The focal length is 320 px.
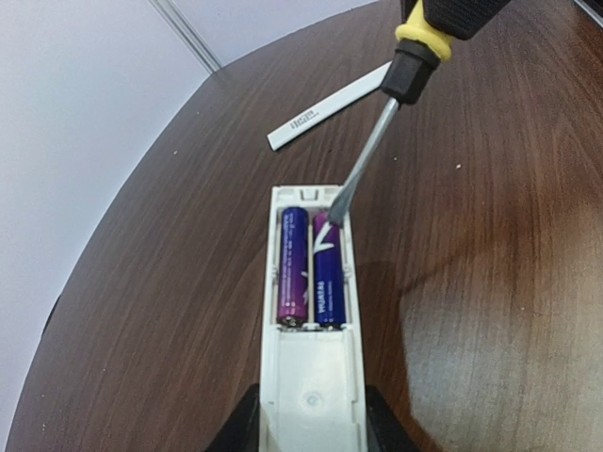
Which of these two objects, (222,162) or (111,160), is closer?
(222,162)

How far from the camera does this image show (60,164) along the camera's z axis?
43.8 cm

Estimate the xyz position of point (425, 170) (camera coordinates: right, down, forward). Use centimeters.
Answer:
(6.7, -3.7, 17.3)

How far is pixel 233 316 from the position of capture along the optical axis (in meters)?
0.184

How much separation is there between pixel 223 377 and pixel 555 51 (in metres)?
0.333

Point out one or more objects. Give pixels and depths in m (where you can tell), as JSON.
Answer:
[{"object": "yellow-handled screwdriver", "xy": [372, 141]}, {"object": "white remote control", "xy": [311, 378], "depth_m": 0.080}, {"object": "dark wooden desk", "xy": [490, 283], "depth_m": 0.120}, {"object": "flat white cover strip", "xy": [325, 113], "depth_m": 0.262}]

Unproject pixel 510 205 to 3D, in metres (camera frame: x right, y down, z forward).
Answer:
(0.098, -0.014, 0.133)

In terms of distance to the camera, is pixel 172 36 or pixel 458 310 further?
pixel 172 36

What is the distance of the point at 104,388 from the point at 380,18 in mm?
542

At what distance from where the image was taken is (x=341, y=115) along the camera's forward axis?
255 millimetres

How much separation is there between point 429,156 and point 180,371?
205mm

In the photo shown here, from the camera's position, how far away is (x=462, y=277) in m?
0.128

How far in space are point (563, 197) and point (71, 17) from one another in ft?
2.592

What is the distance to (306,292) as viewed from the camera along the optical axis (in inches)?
3.83

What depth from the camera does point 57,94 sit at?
41.7 centimetres

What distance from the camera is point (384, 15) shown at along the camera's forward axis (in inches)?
14.54

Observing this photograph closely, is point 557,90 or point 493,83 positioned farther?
point 493,83

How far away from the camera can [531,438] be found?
7.7 cm
